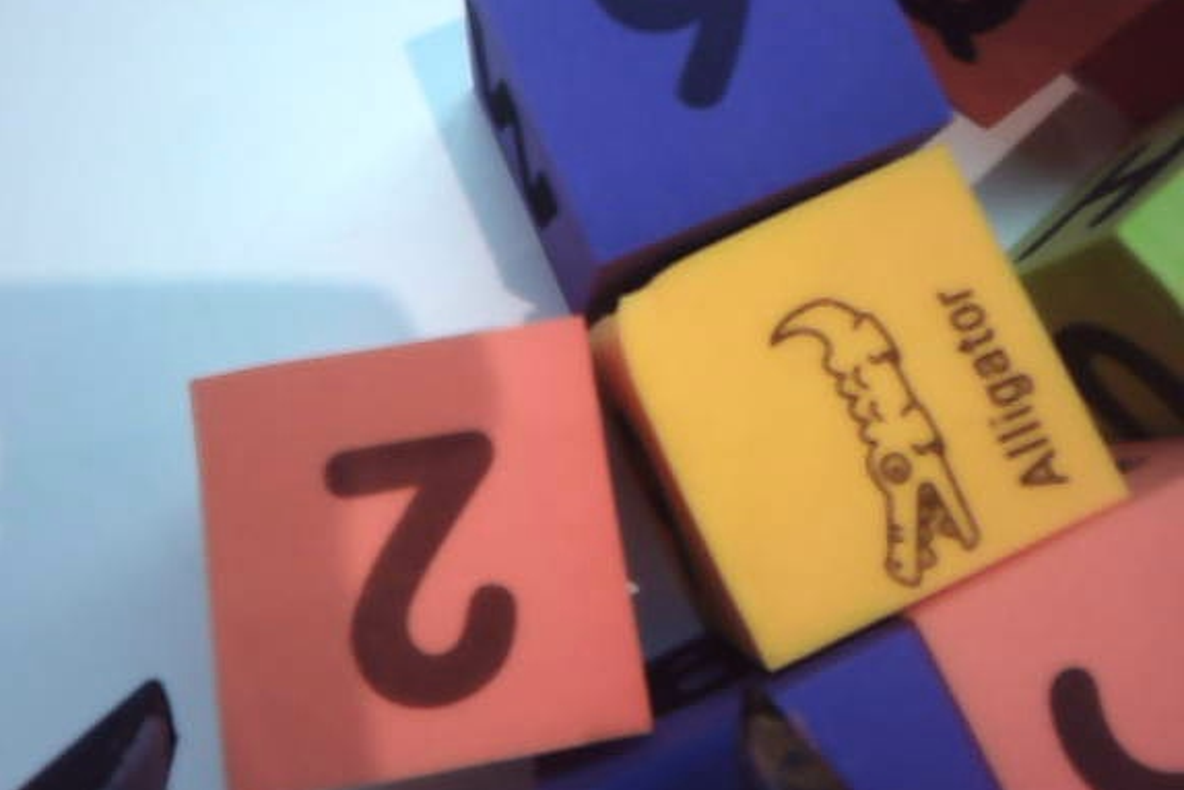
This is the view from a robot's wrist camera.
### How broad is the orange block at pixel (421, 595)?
4.9 centimetres.

